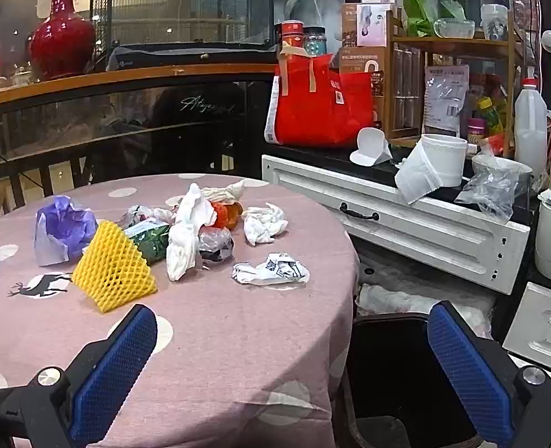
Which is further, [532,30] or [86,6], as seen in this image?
[86,6]

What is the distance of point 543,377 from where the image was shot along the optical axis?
56 millimetres

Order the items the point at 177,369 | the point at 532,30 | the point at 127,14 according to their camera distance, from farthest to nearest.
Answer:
1. the point at 127,14
2. the point at 532,30
3. the point at 177,369

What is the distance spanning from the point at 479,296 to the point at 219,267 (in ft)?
1.943

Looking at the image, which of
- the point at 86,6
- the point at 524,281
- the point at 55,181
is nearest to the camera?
the point at 524,281

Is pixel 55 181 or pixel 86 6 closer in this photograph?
pixel 86 6

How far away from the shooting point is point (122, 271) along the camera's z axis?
0.356 m

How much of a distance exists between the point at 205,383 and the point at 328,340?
0.422ft

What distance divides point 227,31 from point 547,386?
1441 mm

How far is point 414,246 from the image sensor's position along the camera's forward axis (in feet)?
2.261

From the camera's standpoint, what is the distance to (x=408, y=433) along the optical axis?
1.962 ft

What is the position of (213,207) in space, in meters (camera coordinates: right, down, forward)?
(-0.084, -0.022, 0.448)

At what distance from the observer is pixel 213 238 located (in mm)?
414

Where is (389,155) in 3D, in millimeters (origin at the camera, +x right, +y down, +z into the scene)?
(269, -162, 761)

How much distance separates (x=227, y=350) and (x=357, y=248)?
2.623 feet

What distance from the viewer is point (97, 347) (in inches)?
3.33

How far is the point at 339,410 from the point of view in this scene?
40.5cm

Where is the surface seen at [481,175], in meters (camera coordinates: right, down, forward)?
(0.380, -0.087, 0.537)

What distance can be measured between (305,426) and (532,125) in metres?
0.717

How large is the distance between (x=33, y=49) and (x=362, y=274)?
1208mm

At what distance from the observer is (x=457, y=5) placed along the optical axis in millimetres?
834

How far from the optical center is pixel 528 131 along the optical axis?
22.06 inches

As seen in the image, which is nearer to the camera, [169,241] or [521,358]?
[169,241]
